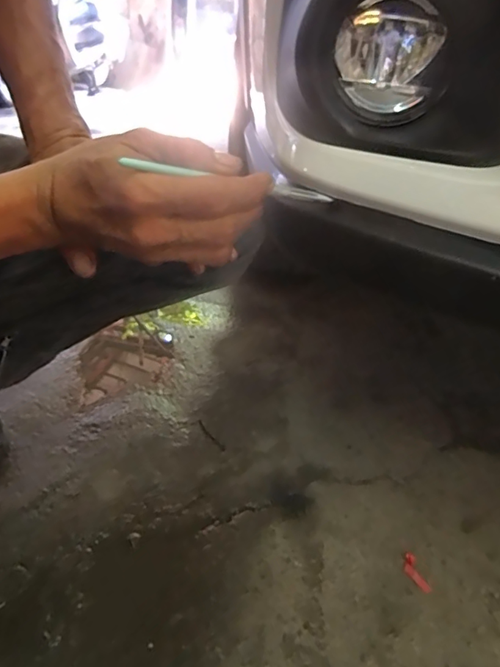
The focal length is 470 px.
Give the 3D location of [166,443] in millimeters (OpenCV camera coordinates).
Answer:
(-100, 132, 582)

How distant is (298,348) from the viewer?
76.9 centimetres

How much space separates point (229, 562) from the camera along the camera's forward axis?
1.527 ft

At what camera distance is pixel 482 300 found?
0.86 meters

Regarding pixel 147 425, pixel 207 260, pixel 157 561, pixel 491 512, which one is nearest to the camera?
pixel 207 260

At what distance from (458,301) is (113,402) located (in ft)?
2.14

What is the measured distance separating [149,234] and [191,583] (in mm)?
338

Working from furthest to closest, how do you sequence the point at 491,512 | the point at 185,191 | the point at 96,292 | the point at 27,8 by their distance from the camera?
the point at 491,512
the point at 96,292
the point at 27,8
the point at 185,191

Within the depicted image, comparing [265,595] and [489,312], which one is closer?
[265,595]

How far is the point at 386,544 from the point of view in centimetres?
48.2

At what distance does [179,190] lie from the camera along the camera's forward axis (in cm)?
24.8

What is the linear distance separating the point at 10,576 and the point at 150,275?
29.6 centimetres

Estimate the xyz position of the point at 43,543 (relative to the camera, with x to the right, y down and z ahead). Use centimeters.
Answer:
(-19.6, 19.9, 46.6)

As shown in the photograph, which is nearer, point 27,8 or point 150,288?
point 27,8

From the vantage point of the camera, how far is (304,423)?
0.62m

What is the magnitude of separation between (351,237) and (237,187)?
780 millimetres

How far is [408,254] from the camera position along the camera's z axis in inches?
37.20

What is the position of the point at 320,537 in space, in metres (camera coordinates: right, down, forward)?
(0.071, 0.205, 0.487)

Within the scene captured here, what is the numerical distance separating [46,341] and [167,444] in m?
0.20

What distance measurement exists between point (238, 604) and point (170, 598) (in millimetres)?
61

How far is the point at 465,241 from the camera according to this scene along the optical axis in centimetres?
27.4

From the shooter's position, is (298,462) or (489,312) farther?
(489,312)

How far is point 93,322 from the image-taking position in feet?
1.49
